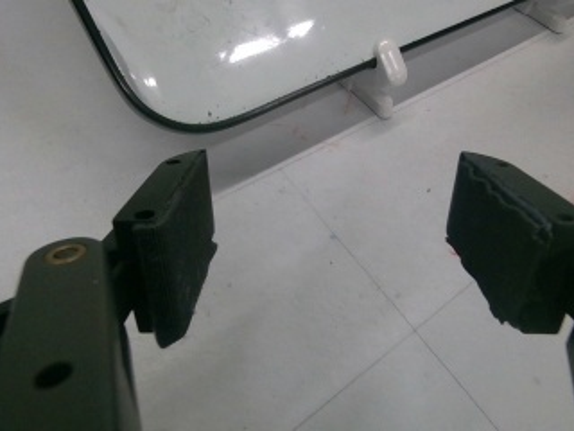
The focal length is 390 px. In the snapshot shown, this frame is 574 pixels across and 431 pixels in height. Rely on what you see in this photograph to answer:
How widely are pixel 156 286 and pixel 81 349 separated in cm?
2.4

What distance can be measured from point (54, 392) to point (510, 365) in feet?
0.49

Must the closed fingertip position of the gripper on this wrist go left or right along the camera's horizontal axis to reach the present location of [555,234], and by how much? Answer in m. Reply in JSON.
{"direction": "right", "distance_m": 0.035}

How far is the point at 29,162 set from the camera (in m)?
0.18

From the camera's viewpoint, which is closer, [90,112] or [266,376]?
[266,376]

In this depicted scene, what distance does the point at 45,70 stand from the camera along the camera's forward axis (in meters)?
0.21

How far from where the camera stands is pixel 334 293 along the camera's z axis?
0.15 metres

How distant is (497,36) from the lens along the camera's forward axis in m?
0.26

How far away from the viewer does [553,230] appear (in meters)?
0.06

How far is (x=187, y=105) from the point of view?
150mm

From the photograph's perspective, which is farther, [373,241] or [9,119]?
[9,119]

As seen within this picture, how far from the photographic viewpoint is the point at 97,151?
18.5 cm

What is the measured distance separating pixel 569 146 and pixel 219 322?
208 mm

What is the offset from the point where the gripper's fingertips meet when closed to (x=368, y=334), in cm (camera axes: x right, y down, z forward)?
(2.0, 4.9, 3.8)

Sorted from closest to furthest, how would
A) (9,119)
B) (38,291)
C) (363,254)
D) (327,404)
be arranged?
1. (38,291)
2. (327,404)
3. (363,254)
4. (9,119)

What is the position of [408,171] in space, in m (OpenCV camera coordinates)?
(0.060, -0.022, 0.190)

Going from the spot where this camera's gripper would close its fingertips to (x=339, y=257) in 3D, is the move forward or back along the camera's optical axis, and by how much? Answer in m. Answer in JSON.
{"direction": "forward", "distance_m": 0.055}

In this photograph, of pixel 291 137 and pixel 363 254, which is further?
pixel 291 137

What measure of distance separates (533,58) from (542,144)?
8.1cm

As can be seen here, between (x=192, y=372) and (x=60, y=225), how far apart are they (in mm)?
83

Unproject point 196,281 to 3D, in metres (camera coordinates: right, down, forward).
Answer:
(-0.021, 0.016, 0.094)

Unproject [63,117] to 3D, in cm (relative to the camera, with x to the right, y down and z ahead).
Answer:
(-10.8, -4.8, 19.5)

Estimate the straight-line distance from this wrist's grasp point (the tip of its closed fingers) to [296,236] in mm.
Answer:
61

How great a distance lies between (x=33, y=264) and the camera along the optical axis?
0.241ft

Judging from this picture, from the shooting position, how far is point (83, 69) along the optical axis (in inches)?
8.42

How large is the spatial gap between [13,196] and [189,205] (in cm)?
12.1

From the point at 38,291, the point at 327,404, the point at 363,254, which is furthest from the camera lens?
the point at 363,254
